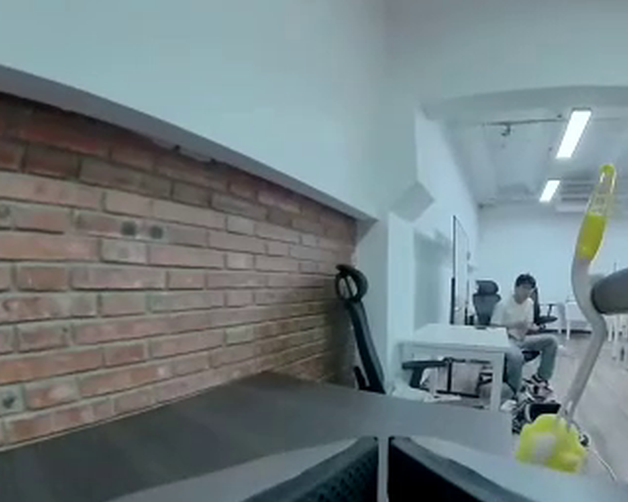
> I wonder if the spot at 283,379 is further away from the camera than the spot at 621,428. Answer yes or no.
No.
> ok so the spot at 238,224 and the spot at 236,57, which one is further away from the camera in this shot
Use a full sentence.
Seen from the camera, of the spot at 238,224 and the spot at 236,57 the further one is the spot at 238,224.
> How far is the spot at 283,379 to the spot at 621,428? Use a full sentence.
The spot at 283,379 and the spot at 621,428 sit about 246.9 cm from each other.
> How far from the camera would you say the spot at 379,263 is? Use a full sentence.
The z-distance from the camera to the spot at 379,263 is 151.6 cm.
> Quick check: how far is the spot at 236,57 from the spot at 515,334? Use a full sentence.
The distance from the spot at 236,57 to the spot at 515,334 is 292.3 cm.
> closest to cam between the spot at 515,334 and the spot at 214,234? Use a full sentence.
Between the spot at 515,334 and the spot at 214,234, the one closer to the camera is the spot at 214,234.
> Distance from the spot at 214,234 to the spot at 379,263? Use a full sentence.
From the spot at 379,263 to the spot at 214,234 it is 89.5 cm.
